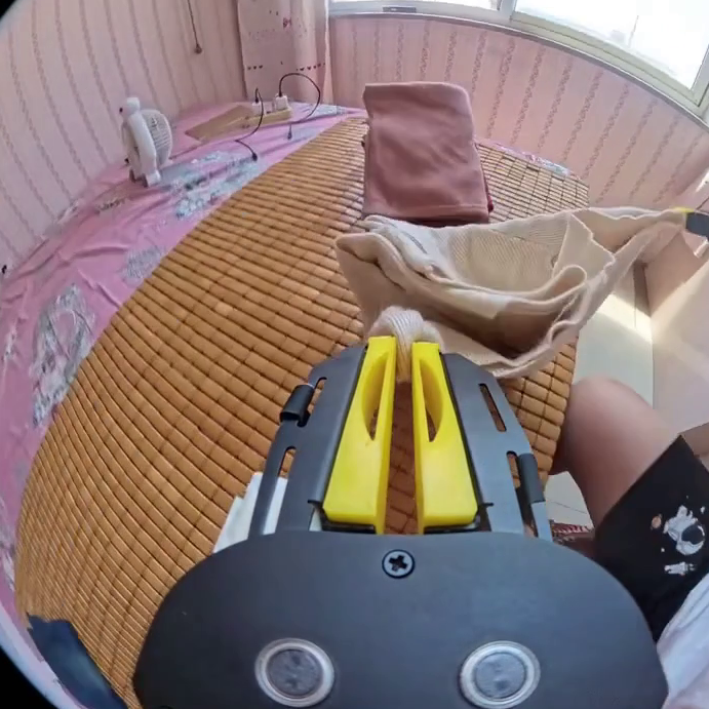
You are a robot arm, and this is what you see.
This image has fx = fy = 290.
Under 34cm from the camera, pixel <255, 169>?
No.
Estimate depth: pixel <162, 329>. Round it.
44cm.
Pixel <339, 412> and pixel <305, 341>: which one is nearer to the camera?
Pixel <339, 412>.
What depth does the camera see pixel <176, 324> at? Round it.
44cm.
With pixel <376, 464> as zero, what's the depth of pixel <184, 306>? Round it.
38cm.
